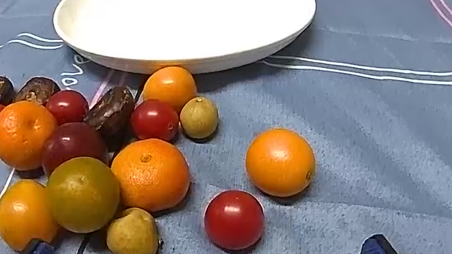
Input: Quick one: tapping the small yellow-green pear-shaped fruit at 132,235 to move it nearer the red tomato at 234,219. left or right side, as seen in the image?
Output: Left
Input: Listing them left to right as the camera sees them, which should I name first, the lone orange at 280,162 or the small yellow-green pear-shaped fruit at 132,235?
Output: The small yellow-green pear-shaped fruit
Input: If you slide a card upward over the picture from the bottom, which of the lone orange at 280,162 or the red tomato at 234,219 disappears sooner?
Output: The red tomato
